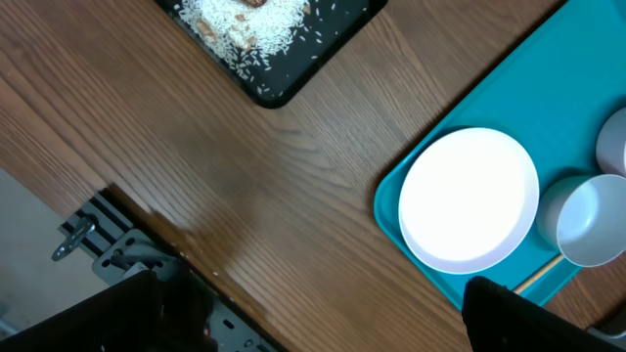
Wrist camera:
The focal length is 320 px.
Q1. What's farther from the viewpoint: the surface at (25,28) or the surface at (543,229)? Tell me briefly.
A1. the surface at (543,229)

Q2. Which is the more distant of the surface at (90,39) and the surface at (470,166)? Tell me briefly.
A2. Farther: the surface at (470,166)

Q3. What's the camera depth reading for the surface at (553,176)? (Unit: inches) Tell me briefly.
A3. The surface at (553,176) sits about 16.7 in away.

Q4. Depth estimate for the surface at (540,93), please. (Unit: inches) Tell me briefly.
A4. Looks like 15.7 in.

